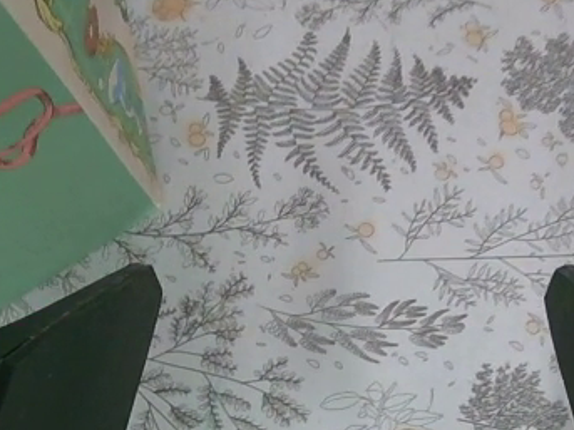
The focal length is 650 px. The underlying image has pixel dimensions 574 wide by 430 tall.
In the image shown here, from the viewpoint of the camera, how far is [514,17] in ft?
1.284

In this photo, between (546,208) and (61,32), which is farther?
(546,208)

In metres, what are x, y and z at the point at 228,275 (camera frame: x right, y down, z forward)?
(-0.030, 0.032, 0.352)

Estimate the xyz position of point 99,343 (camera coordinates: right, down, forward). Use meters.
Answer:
(-0.034, 0.024, 0.124)

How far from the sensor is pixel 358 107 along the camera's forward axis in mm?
375

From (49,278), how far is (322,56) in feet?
0.630

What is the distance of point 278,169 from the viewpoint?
36.6 centimetres

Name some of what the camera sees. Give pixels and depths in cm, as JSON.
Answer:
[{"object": "flowery table cloth", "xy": [497, 42], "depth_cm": 38.7}]

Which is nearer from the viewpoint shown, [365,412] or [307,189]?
[365,412]

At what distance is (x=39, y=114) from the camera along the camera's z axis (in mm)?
230

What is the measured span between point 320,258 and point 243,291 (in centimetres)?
4.5

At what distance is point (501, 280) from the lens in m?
0.354

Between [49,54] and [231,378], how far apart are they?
0.191 metres

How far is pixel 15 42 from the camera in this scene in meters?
0.198

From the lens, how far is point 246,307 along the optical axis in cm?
34.9

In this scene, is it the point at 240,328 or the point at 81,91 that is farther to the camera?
the point at 240,328

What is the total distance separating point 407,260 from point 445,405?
80 mm

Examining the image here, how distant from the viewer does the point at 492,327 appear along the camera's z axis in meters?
0.348
